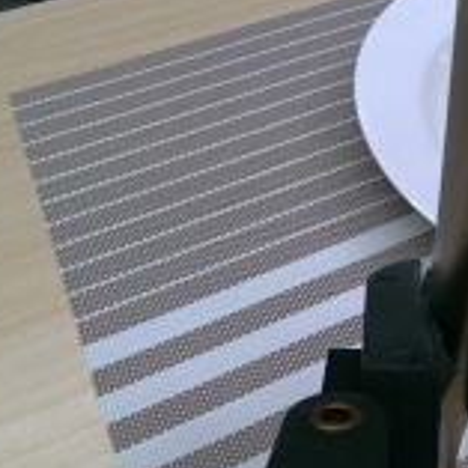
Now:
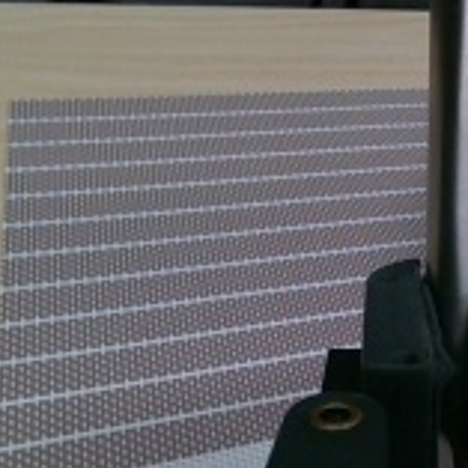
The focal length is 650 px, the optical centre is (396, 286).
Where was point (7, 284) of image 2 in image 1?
[53, 220]
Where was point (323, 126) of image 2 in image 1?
[248, 55]
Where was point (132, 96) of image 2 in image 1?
[98, 68]
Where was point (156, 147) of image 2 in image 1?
[126, 102]
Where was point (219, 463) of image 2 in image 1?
[223, 298]
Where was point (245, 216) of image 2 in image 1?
[204, 136]
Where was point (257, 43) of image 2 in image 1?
out of view
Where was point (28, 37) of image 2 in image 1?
[6, 41]
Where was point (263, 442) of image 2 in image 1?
[250, 280]
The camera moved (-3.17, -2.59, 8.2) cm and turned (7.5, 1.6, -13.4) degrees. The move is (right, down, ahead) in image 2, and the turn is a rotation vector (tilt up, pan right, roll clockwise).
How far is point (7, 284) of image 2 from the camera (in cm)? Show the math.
Same point in image 1: (53, 220)
Lens distortion: small
Corrected for the turn = (53, 220) rotated by (-7.5, -1.6, 13.4) degrees = (49, 224)
Disparity in y = 224 - 284 = -60 px
Pixels from centre = 224 - 286 = -62 px
Depth = (focal length * move down - pixels from centre * move ahead) / disparity = (650 * (-2.59) - (-62) * 8.2) / (-60) = (-1683.5 - (-508.4)) / (-60) = -1175.1 / (-60) = 19.6 cm
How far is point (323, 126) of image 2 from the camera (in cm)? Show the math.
Same point in image 1: (248, 55)
Lens distortion: small
Corrected for the turn = (248, 55) rotated by (-7.5, -1.6, 13.4) degrees = (281, 117)
Disparity in x = 281 - 323 = -42 px
Pixels from centre = 281 - 396 = -115 px
Depth = (focal length * move right - pixels from centre * move ahead) / disparity = (650 * (-3.17) - (-115) * 8.2) / (-42) = (-2060.5 - (-943)) / (-42) = -1117.5 / (-42) = 26.6 cm
